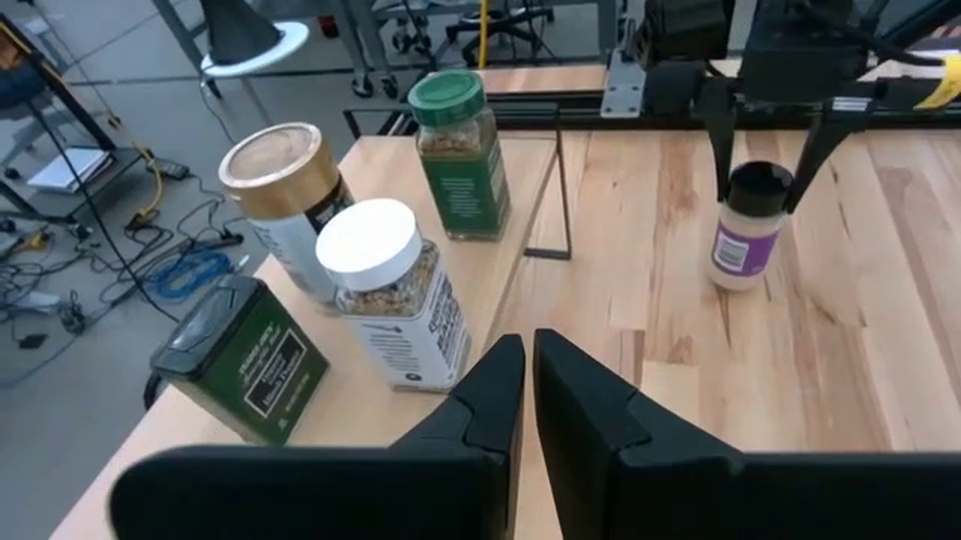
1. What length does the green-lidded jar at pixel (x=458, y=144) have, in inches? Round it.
4 in
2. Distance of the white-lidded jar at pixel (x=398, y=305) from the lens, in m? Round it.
0.21 m
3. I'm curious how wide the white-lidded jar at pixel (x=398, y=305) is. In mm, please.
53 mm
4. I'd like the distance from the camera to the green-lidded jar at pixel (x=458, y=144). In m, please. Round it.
0.29 m
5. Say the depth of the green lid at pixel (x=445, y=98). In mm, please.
275 mm
